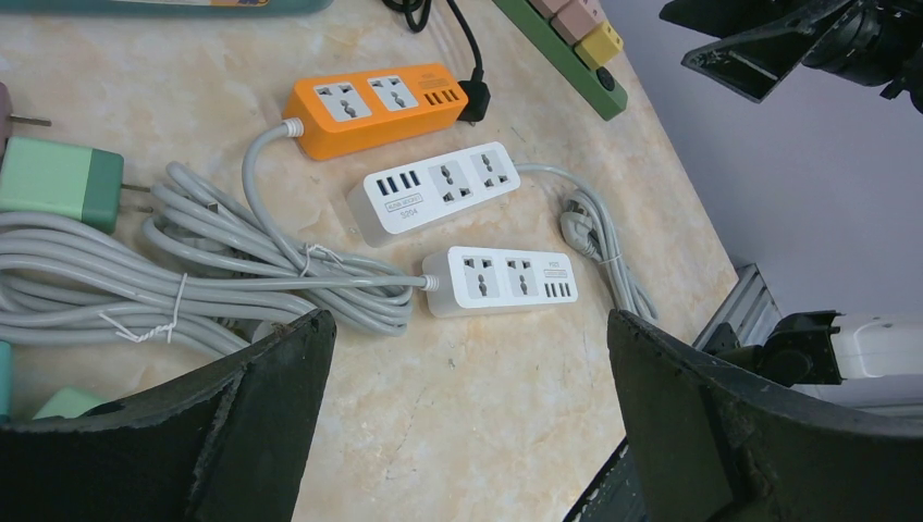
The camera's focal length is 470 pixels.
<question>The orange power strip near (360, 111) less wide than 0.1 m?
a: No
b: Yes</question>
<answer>b: Yes</answer>
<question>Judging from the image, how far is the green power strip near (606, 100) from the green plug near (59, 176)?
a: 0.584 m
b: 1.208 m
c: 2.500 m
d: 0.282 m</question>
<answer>a: 0.584 m</answer>
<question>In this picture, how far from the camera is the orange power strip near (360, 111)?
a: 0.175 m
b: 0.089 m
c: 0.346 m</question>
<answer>c: 0.346 m</answer>
